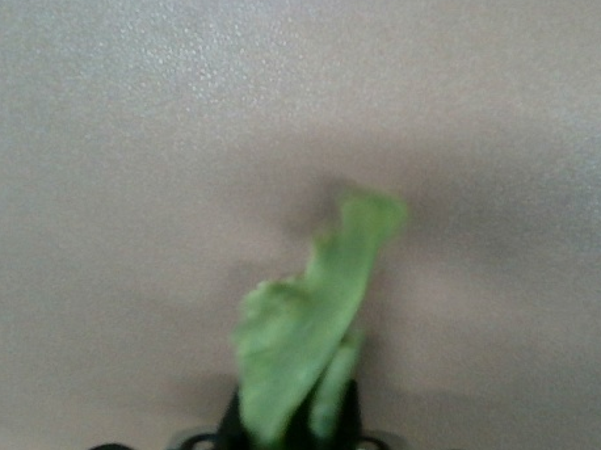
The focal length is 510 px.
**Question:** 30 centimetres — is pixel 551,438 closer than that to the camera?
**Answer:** Yes

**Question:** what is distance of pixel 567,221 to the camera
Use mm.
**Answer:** ~136 millimetres

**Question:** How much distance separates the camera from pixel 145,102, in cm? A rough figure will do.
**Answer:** ~15 centimetres

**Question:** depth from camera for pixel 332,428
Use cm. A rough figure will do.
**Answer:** ~13 centimetres

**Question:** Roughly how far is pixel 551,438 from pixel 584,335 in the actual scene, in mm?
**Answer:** ~35 millimetres

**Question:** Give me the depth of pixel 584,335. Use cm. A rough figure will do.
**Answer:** ~14 centimetres

